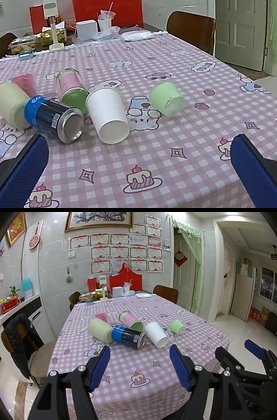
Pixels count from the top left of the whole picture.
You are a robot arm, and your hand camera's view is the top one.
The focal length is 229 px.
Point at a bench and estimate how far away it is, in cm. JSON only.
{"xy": [176, 187], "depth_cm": 27.6}
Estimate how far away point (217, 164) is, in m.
0.307
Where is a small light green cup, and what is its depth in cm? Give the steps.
Pixel: (166, 99)
Edges: (154, 108), (179, 91)
Size in pixels = sqrt((179 - 154)^2 + (108 - 91)^2) = 30 px
Real size ≈ 5.8 cm
Distance from the camera = focal length * real size / size in pixels = 229 * 5.8 / 30 = 44.3 cm
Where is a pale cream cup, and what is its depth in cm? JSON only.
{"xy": [12, 105], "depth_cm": 39.3}
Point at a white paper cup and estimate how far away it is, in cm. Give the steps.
Pixel: (108, 115)
Edges: (91, 119), (124, 108)
Size in pixels = sqrt((124 - 91)^2 + (119 - 108)^2) = 35 px
Real size ≈ 5.9 cm
Distance from the camera = focal length * real size / size in pixels = 229 * 5.9 / 35 = 38.6 cm
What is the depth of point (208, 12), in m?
1.735
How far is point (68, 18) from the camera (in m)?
1.460
